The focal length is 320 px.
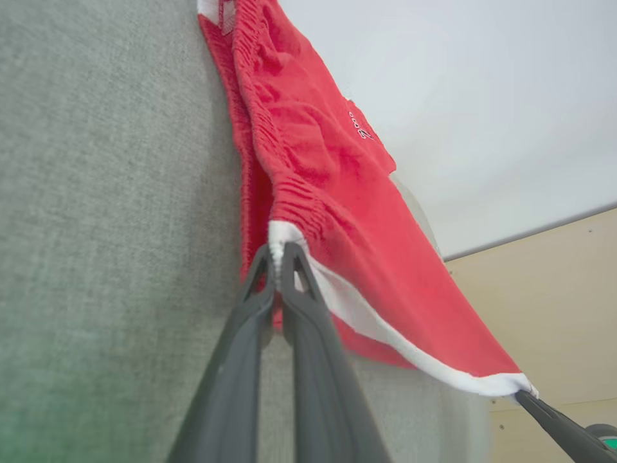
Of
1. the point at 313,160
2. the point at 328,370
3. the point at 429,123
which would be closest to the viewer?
the point at 328,370

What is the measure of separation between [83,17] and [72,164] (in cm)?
6.9

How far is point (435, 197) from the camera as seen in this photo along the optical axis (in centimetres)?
91.3

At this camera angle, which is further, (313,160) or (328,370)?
(313,160)

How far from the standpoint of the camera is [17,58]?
0.084 meters

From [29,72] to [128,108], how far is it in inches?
1.29

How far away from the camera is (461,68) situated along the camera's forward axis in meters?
0.583

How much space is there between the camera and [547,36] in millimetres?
555

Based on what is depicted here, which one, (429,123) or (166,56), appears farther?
(429,123)

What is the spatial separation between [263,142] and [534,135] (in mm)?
820

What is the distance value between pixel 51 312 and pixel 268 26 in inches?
8.78

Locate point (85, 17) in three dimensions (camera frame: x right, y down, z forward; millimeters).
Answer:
(-86, -84, 112)

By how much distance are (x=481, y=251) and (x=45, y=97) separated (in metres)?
1.330

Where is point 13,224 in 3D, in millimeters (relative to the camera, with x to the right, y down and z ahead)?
(-76, -2, 70)

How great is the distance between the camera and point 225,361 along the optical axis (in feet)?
0.204

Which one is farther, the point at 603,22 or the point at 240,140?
the point at 603,22

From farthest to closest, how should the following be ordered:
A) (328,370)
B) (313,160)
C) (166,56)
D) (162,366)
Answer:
(313,160), (166,56), (162,366), (328,370)

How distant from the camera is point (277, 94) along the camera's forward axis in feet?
0.640

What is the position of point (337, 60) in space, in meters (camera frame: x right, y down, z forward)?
(0.047, -0.280, 0.524)

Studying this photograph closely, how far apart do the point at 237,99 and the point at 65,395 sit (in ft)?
0.508

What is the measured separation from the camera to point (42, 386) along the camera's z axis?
0.066m

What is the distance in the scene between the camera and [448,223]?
1.041 metres

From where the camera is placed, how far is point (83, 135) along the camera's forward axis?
0.310ft
